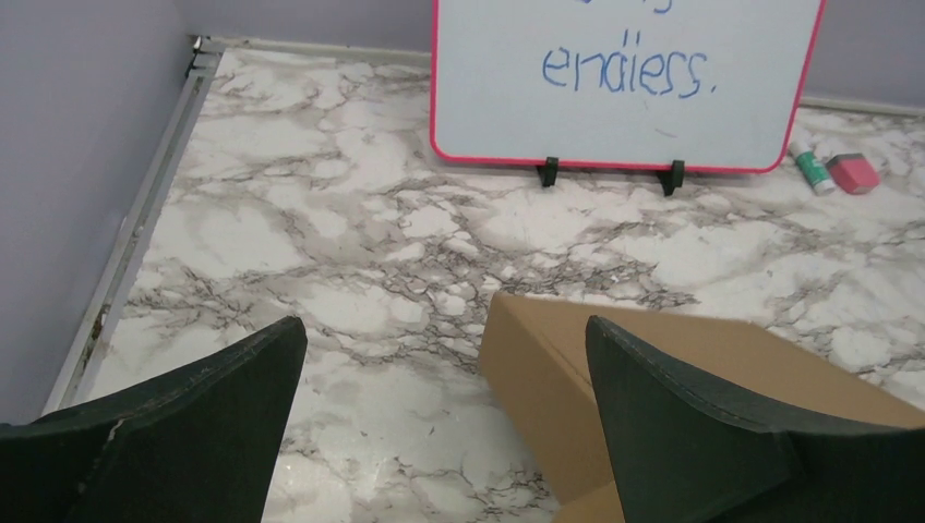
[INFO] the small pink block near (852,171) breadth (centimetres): 4.9
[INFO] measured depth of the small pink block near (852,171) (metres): 0.594
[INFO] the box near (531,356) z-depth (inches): 11.4
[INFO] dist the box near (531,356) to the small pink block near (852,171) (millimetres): 571
